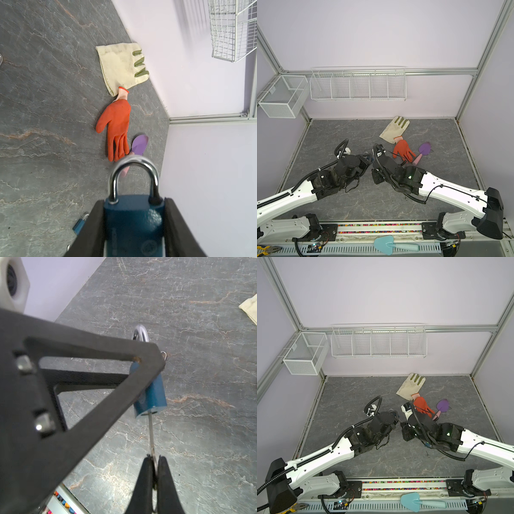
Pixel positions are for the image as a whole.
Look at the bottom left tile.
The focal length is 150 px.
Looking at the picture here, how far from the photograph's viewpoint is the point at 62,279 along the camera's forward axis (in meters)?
0.567

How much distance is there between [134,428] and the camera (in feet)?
1.111

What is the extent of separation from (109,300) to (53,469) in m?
0.542

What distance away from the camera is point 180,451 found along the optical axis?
0.289 m

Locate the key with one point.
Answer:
(151,436)

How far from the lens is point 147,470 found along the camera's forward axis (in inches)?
3.17

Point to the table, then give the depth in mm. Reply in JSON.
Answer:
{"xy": [216, 436], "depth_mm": 273}

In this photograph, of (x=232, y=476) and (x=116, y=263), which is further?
(x=116, y=263)

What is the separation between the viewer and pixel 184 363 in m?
0.343

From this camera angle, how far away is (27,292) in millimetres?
125

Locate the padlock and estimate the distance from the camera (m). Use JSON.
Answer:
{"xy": [153, 393], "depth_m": 0.089}

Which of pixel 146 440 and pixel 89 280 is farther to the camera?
pixel 89 280

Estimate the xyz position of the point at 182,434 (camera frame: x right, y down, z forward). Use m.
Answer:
(0.109, 0.092, 0.297)

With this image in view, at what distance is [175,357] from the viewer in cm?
35.7

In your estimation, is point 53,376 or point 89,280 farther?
point 89,280

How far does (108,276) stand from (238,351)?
50.7cm

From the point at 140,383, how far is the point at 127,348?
2.0cm

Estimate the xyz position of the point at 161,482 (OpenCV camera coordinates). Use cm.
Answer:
(1.5, 4.0, 6.8)

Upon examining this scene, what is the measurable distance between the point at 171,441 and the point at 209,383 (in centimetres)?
13.8

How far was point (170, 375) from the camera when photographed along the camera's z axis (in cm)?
34.7
